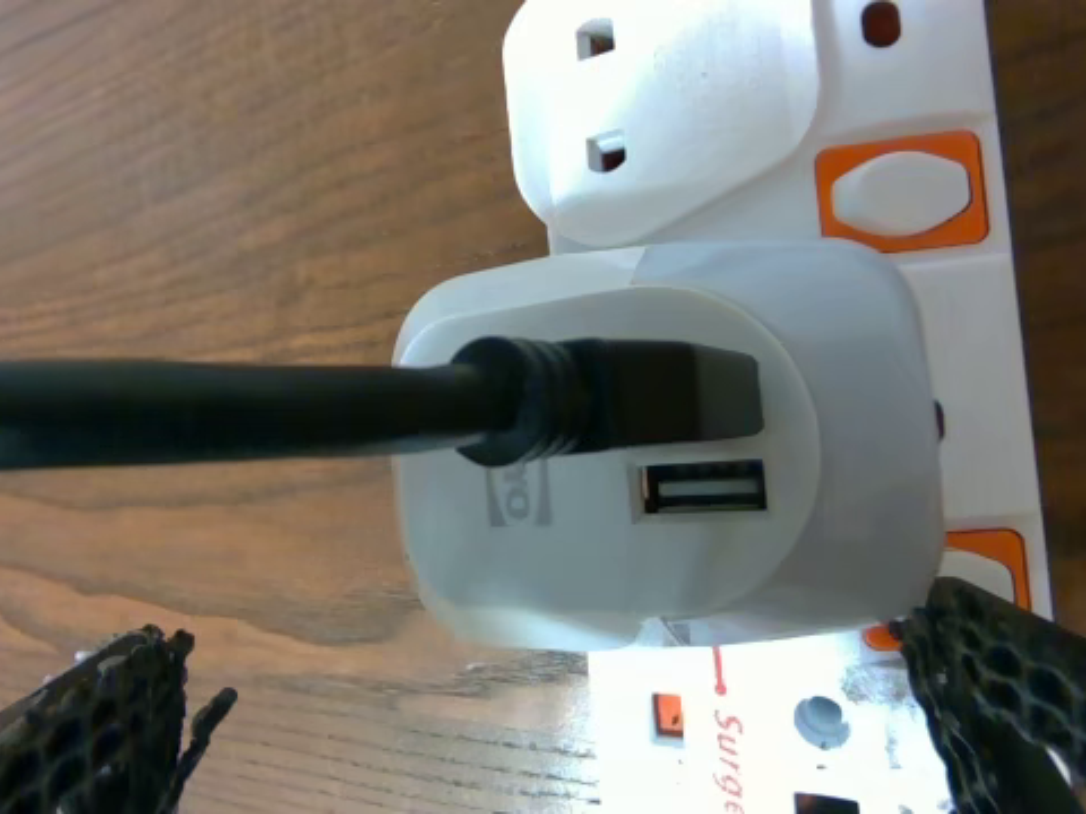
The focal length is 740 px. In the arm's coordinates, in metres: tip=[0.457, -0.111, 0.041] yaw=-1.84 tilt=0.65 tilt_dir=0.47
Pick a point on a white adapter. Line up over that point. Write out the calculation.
White adapter: at (555, 550)
Where the gripper would land: (518, 672)
Gap right in the image ~ 0.008 m
Gap up in the image ~ 0.017 m
Image right, in the arm's axes = (cos(yaw), sin(yaw)) = (cos(-1.84), sin(-1.84)) = (-0.266, -0.964)
Image up, in the arm's axes = (-sin(yaw), cos(yaw)) = (0.964, -0.266)
Move = gap right * image right + gap up * image up = 0.008 * (-0.266, -0.964) + 0.017 * (0.964, -0.266) = (0.014, -0.012) m
Goal = tip + move = (0.457, -0.111) + (0.014, -0.012) = (0.471, -0.123) m
Distance to move = sqrt(0.014**2 + (-0.012)**2) = 0.018 m
Lined up to begin with (within 0.02 m)? 0.018 < 0.02, so yes
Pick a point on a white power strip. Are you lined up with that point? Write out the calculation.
White power strip: at (731, 120)
Where the gripper would land: (518, 672)
Gap right in the image ~ 0.023 m
Gap up in the image ~ 0.076 m
Image right, in the arm's axes = (cos(yaw), sin(yaw)) = (cos(-1.84), sin(-1.84)) = (-0.266, -0.964)
Image up, in the arm's axes = (-sin(yaw), cos(yaw)) = (0.964, -0.266)
Move = gap right * image right + gap up * image up = 0.023 * (-0.266, -0.964) + 0.076 * (0.964, -0.266) = (0.067, -0.042) m
Goal = tip + move = (0.457, -0.111) + (0.067, -0.042) = (0.524, -0.153) m
Distance to move = sqrt(0.067**2 + (-0.042)**2) = 0.079 m
Lined up (within 0.02 m)? 0.079 >= 0.02, so no
